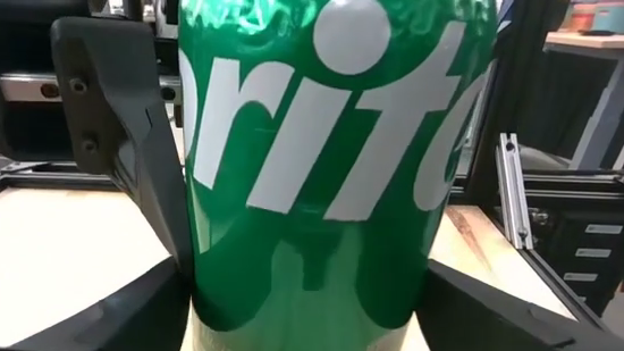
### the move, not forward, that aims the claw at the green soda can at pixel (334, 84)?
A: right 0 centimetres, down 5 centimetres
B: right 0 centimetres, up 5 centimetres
B: right 0 centimetres, up 5 centimetres

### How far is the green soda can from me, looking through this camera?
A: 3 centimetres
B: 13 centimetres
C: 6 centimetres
C: 6 centimetres

